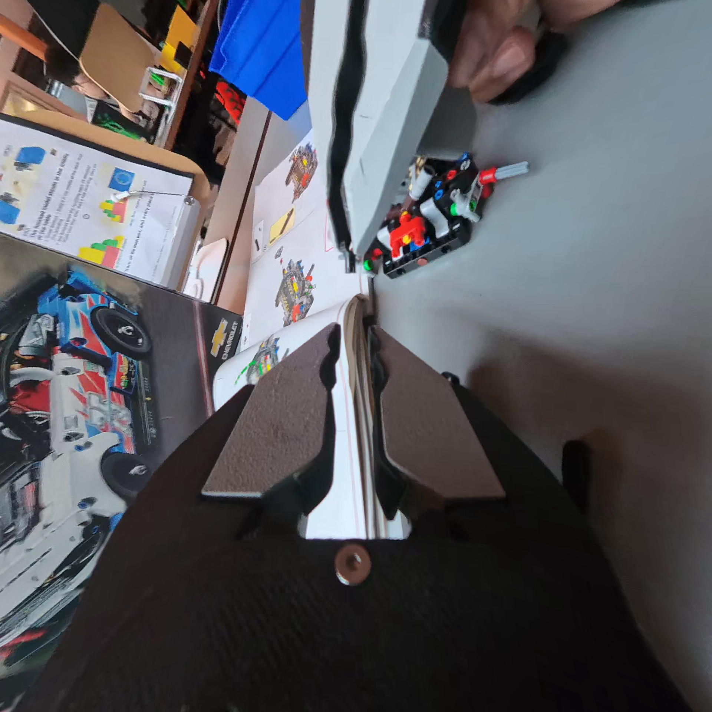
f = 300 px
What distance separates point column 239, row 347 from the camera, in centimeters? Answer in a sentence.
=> The range from the camera to point column 239, row 347 is 36.1 cm.
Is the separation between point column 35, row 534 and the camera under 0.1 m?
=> no
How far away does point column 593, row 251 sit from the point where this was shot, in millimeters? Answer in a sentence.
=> The camera sees point column 593, row 251 at a depth of 131 mm.
